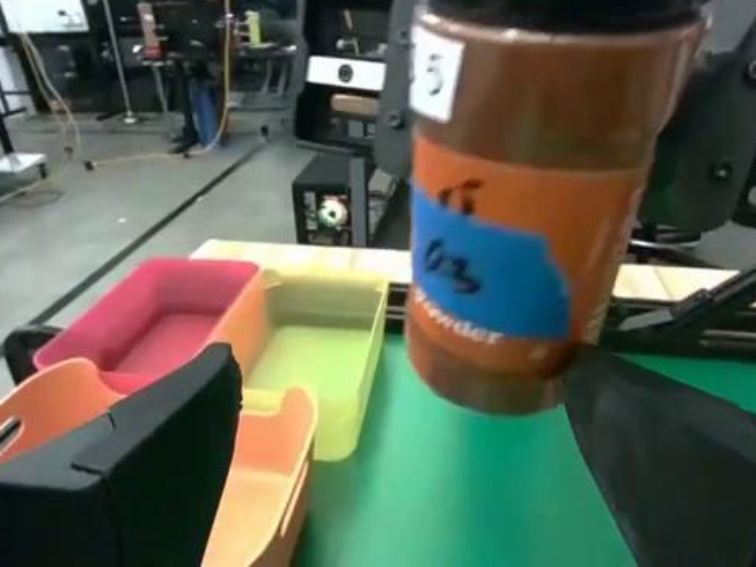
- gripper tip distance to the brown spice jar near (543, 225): 4.1 centimeters
